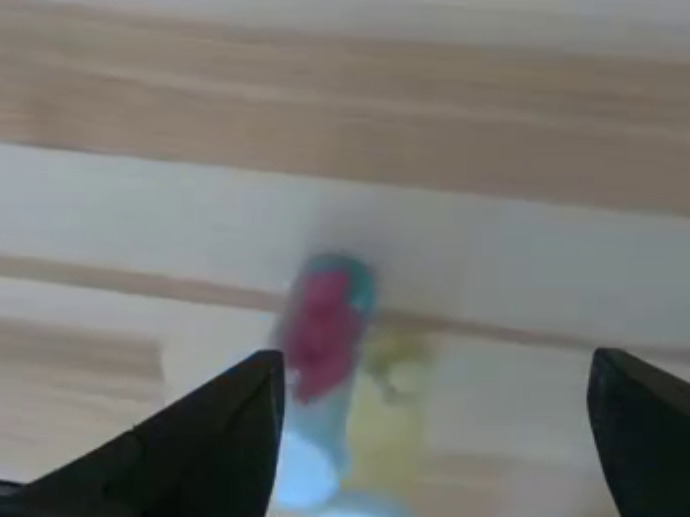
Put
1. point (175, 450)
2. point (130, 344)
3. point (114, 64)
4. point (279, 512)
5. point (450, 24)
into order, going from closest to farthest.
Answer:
point (175, 450) < point (450, 24) < point (114, 64) < point (130, 344) < point (279, 512)

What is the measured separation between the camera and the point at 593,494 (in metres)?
0.198

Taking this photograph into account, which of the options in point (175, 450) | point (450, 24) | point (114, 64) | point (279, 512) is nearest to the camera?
point (175, 450)

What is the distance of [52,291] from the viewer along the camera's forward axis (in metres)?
0.200

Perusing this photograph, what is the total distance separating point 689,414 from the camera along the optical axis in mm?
75

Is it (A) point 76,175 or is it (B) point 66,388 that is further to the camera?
(B) point 66,388

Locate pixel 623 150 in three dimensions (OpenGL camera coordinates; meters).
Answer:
(0.063, 0.025, -0.143)

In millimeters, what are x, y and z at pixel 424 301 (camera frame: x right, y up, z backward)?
(22, -12, -175)

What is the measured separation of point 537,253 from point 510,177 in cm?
2.2

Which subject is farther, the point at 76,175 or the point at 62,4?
the point at 76,175

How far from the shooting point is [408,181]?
15.8 cm

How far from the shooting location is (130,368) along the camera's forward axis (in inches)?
8.28

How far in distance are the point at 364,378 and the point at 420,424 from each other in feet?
0.078

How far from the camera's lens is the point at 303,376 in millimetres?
146

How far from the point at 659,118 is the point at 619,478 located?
0.084 metres

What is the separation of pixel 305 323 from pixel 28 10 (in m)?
0.099

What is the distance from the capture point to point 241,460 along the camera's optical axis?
0.083m

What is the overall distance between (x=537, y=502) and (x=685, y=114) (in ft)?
0.430

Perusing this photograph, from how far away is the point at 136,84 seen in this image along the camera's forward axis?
0.160 meters

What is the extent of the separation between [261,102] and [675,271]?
0.110m

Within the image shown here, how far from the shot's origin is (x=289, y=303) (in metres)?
0.174

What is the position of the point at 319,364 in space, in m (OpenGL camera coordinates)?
(-0.006, -0.025, -0.149)

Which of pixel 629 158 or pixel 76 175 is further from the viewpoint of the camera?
pixel 76 175
